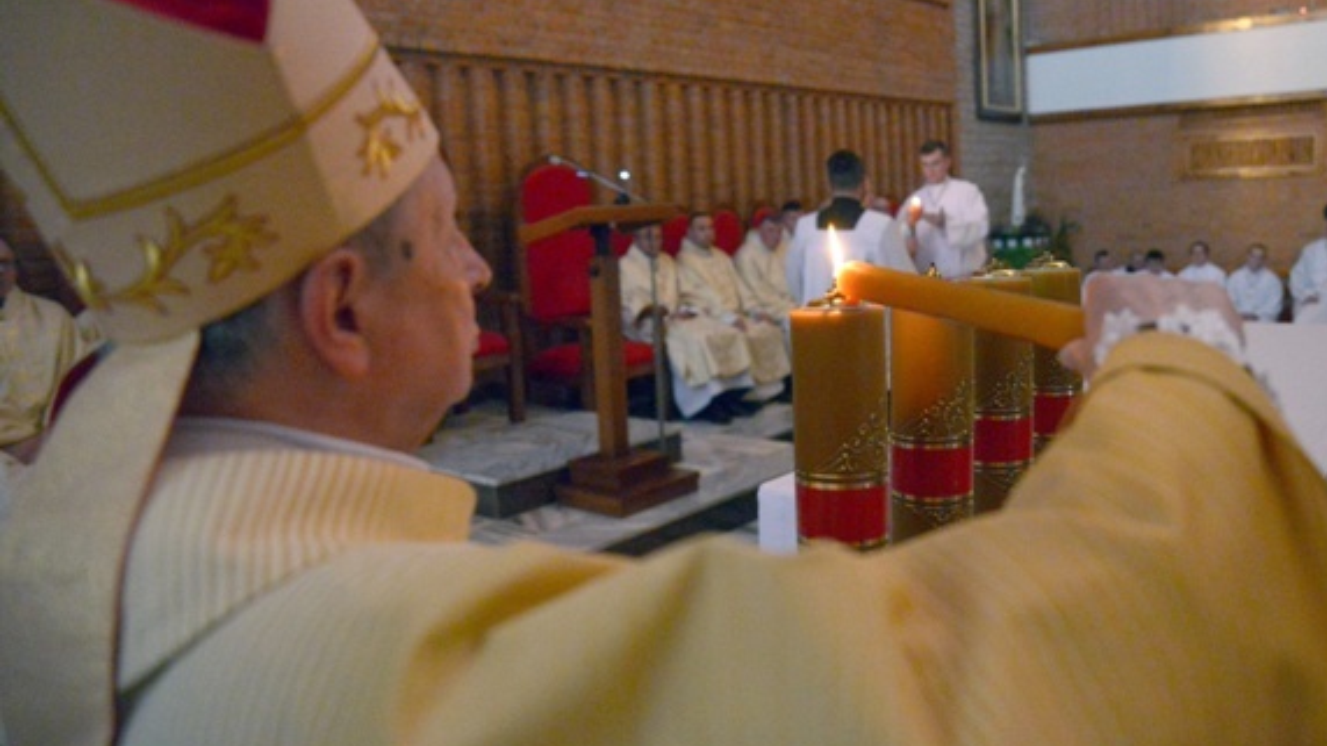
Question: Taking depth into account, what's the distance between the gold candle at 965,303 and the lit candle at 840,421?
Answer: 0.19 m

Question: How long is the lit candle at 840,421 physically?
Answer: 0.31 m

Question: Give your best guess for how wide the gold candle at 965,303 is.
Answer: 0.04 m

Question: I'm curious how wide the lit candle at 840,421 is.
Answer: 0.09 m

